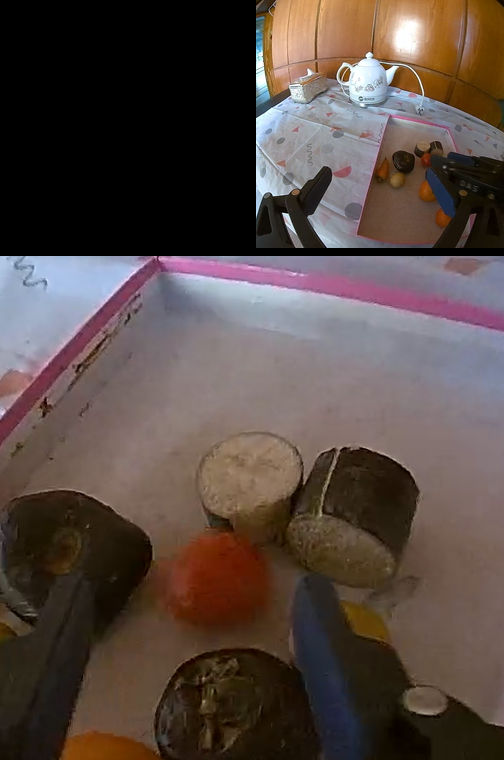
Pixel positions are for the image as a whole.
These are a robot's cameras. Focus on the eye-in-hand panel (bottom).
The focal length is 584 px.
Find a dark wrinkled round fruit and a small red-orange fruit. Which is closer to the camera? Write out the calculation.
Dark wrinkled round fruit: at (238, 730), depth: about 12.6 cm
Small red-orange fruit: at (216, 575), depth: about 15.8 cm
Comparison: 12.6 < 15.8
Closer: dark wrinkled round fruit
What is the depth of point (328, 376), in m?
0.227
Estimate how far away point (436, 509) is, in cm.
18.0
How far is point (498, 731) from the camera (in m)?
0.070
